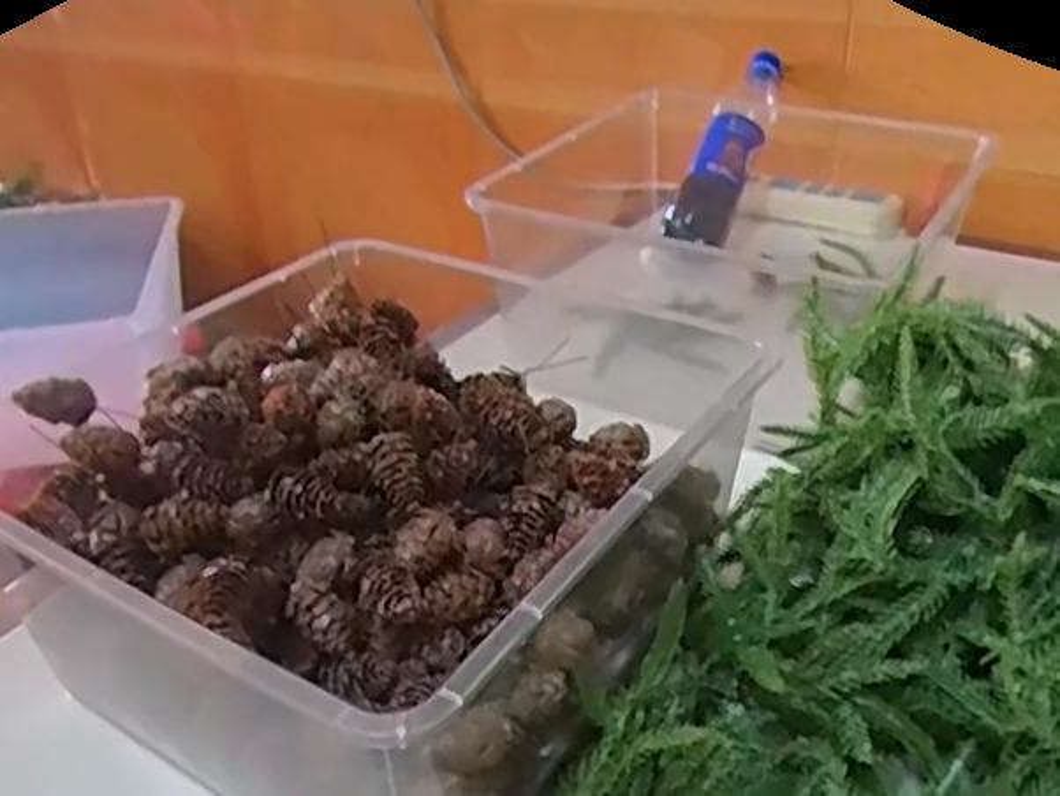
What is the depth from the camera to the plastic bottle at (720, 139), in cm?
96.2
